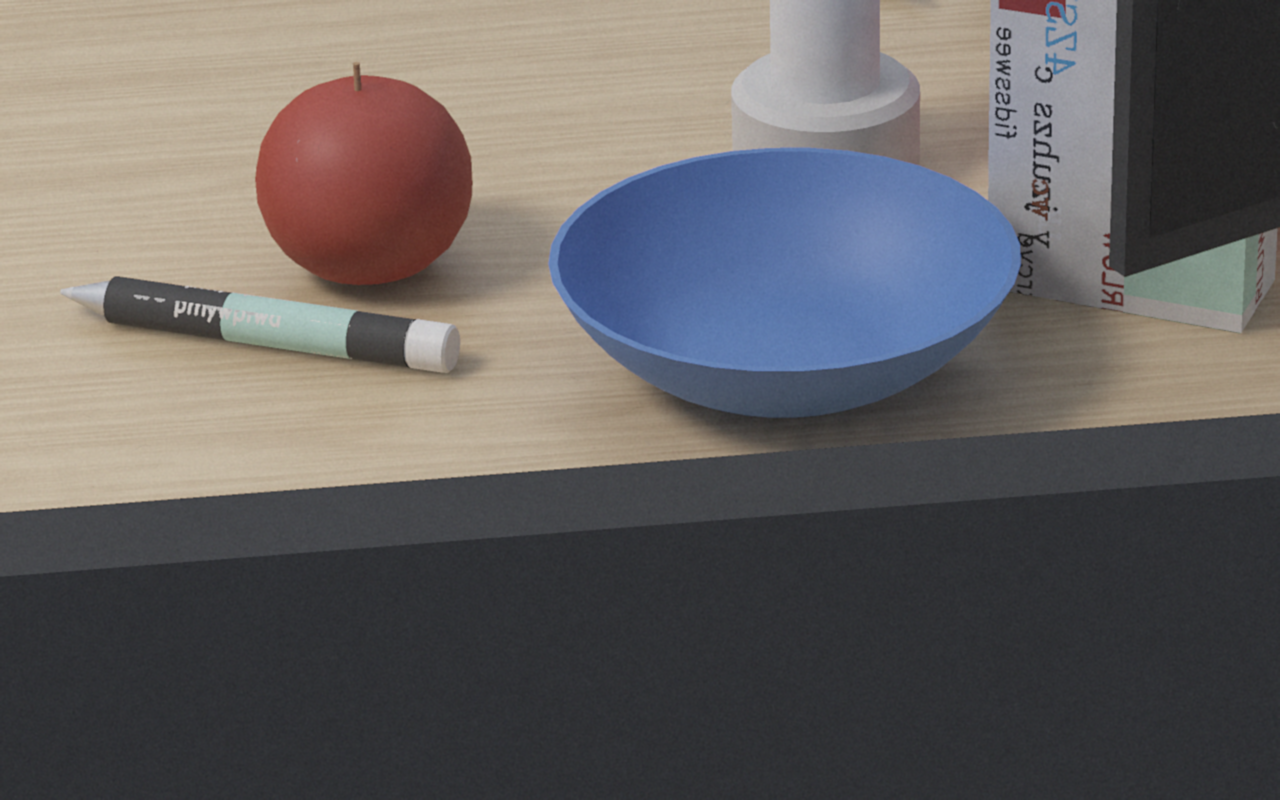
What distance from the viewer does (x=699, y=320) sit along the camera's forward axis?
4.831ft

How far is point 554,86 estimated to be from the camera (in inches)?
64.74

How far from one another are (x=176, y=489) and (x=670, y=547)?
28.09 inches

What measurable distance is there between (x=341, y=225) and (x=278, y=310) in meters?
0.037

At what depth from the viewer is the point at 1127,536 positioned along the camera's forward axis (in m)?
0.705

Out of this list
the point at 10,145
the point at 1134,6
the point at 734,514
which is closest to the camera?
the point at 734,514

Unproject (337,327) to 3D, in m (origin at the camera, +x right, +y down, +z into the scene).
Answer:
(-0.103, -0.025, 1.456)

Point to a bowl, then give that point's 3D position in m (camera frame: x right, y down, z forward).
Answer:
(785, 276), at (0.051, -0.043, 1.492)

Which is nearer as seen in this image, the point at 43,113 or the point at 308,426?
the point at 308,426

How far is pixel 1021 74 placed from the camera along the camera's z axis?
4.748 ft

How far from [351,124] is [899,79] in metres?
0.215

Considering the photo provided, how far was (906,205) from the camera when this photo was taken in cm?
148.6

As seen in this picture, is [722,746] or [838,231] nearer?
[722,746]

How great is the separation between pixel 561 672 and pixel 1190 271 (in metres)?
0.781

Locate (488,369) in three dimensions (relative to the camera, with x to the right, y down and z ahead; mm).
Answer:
(-52, -10, 1456)

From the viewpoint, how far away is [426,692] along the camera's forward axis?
0.707m

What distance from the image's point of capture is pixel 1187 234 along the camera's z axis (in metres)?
1.309

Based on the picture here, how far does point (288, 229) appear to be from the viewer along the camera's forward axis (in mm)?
1481
